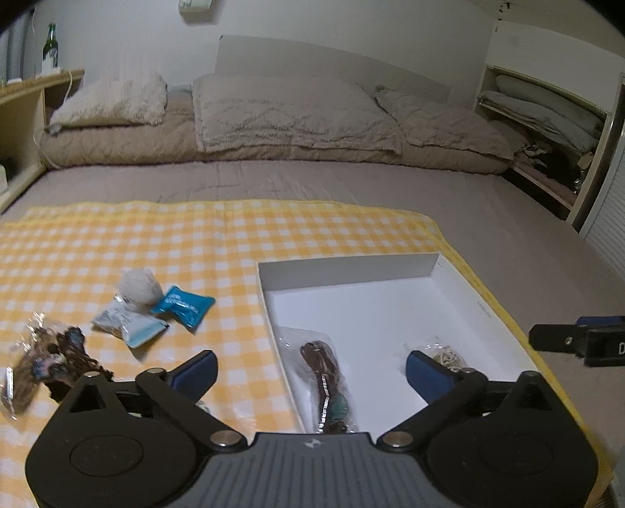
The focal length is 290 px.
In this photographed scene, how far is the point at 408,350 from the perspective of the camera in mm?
367

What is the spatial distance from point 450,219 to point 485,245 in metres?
0.13

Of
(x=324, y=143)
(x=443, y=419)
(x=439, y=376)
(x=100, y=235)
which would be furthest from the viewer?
(x=324, y=143)

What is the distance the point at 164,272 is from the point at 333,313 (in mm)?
261

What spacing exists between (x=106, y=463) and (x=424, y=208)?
2.687ft

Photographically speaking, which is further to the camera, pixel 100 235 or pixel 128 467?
pixel 100 235

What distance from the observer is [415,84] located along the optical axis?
3.745ft

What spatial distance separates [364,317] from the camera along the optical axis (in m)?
0.40

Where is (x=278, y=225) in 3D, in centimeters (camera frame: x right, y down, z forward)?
(-6.3, -11.3, 54.3)

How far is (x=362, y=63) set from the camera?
101.8cm

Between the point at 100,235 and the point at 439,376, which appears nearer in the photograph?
the point at 439,376

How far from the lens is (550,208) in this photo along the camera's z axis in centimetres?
102.7

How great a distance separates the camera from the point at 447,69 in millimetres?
1104

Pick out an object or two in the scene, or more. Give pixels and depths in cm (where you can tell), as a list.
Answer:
- yellow checked cloth (156, 242): 45.1 cm
- white fluffy ball (139, 289): 32.3 cm
- brown cord packet (324, 375)
- blue sachet (184, 307): 34.5 cm
- pale sachet (129, 326): 29.1 cm
- cream cord packet (445, 354)

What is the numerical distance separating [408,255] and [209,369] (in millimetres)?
399

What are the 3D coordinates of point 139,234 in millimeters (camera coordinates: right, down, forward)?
(-310, -92, 454)

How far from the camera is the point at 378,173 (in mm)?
880

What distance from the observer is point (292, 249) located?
1.624ft
